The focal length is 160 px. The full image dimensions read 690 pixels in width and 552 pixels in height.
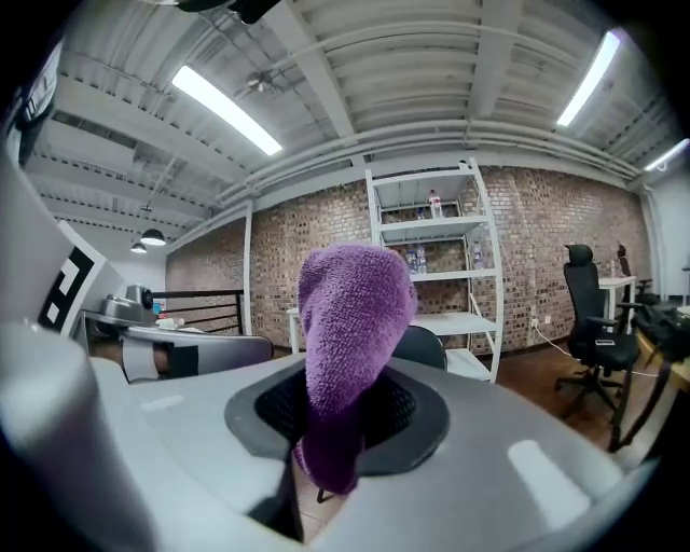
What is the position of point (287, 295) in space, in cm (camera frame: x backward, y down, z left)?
(-229.2, 33.9, 79.9)

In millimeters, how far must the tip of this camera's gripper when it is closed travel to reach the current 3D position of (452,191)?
1891

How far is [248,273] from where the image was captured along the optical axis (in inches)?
97.39

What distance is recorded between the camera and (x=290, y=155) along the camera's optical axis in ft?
6.92

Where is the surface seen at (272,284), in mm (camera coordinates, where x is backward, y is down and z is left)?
(-2395, 176, 1078)

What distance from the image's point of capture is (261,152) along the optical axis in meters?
1.93

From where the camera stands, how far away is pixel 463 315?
1.35 metres

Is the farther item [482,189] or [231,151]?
[231,151]

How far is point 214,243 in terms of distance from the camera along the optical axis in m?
3.03

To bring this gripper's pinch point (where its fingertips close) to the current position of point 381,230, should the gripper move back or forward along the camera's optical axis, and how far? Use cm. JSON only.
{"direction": "forward", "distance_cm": 115.7}

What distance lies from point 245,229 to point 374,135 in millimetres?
2559

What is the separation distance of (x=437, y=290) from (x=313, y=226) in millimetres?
1759

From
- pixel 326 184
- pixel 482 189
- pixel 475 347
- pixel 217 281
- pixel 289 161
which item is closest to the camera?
pixel 482 189

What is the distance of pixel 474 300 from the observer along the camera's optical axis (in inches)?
55.69

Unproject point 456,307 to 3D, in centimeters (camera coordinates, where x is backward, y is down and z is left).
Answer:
(-155.9, 38.8, -126.2)

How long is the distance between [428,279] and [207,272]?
4169 mm

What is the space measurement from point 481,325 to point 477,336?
69.4cm

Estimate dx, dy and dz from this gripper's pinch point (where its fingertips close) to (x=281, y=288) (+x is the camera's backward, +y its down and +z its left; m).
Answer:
(-2.225, 0.181, 0.888)

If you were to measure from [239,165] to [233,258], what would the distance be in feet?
5.44

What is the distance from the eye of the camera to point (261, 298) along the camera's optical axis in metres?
2.47

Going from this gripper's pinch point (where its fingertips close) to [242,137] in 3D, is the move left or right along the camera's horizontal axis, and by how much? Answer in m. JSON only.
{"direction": "left", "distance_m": 1.307}

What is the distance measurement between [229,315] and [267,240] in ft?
4.42

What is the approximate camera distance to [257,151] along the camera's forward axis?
6.180 ft

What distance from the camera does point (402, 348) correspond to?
0.64m

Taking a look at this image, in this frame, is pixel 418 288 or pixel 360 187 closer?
pixel 418 288

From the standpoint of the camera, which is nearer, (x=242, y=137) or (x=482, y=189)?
(x=482, y=189)

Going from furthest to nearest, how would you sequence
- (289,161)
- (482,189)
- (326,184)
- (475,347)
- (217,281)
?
(217,281) → (326,184) → (289,161) → (475,347) → (482,189)
